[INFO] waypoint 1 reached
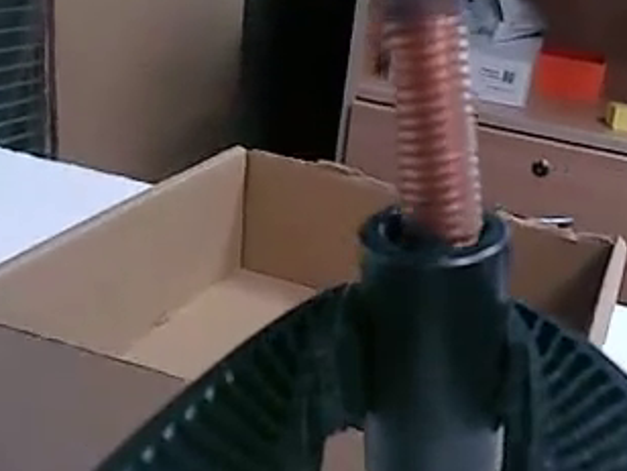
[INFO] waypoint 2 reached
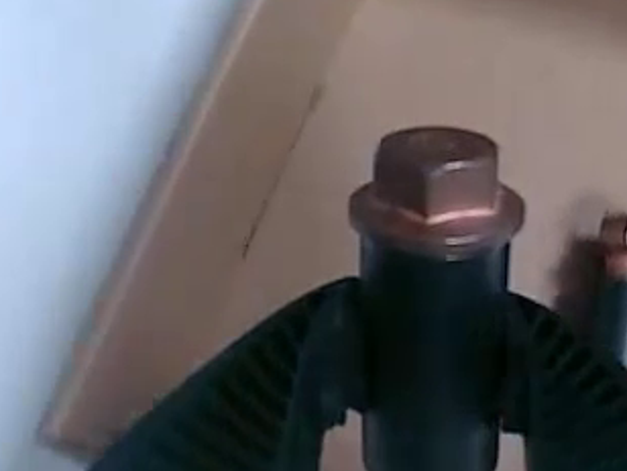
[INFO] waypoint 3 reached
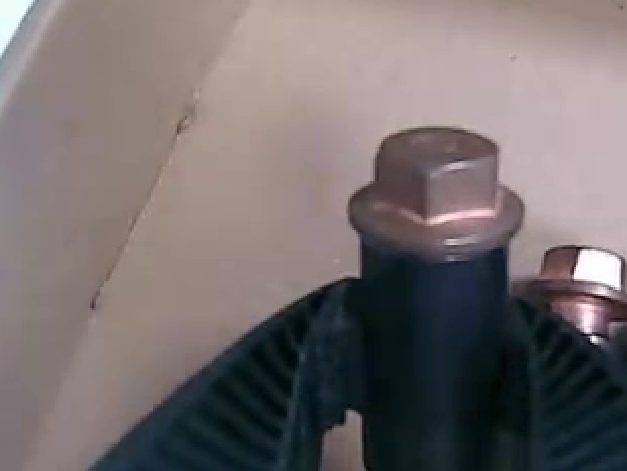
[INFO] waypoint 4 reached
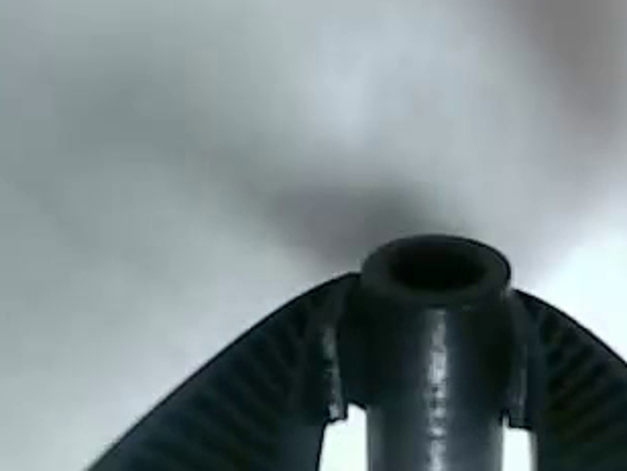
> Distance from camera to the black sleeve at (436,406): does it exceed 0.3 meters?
no
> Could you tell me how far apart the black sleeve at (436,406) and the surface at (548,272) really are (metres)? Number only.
0.032
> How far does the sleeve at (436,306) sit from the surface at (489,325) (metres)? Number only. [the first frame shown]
0.009
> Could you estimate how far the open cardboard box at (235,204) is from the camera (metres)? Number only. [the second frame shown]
0.229
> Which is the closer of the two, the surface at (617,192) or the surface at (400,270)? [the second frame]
surface at (400,270)
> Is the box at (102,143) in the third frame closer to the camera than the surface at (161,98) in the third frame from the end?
yes
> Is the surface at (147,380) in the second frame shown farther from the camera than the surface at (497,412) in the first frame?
yes
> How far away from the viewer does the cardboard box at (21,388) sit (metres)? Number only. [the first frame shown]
0.267
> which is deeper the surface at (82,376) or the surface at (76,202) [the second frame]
surface at (76,202)
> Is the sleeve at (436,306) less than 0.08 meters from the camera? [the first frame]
no
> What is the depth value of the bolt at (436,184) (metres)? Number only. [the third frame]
0.113
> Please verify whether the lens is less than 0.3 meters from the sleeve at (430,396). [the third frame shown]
yes
